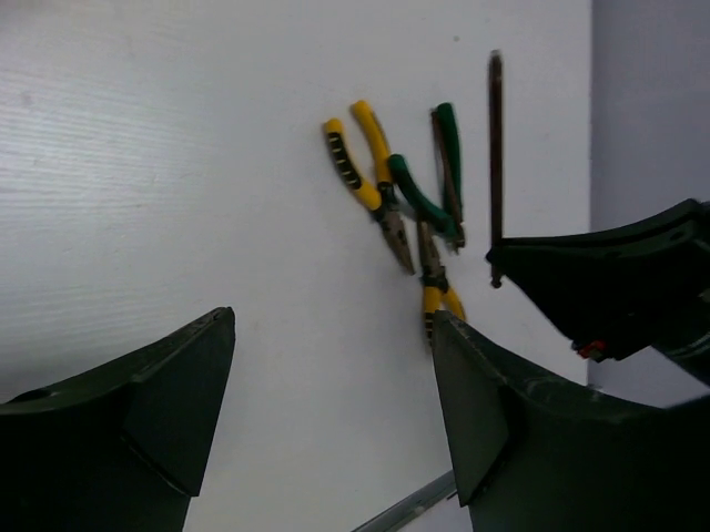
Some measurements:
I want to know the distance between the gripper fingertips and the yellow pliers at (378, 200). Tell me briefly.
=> Estimated at 0.24m.
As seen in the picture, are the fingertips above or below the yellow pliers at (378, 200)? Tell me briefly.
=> The fingertips appear below the yellow pliers at (378, 200) in the picture.
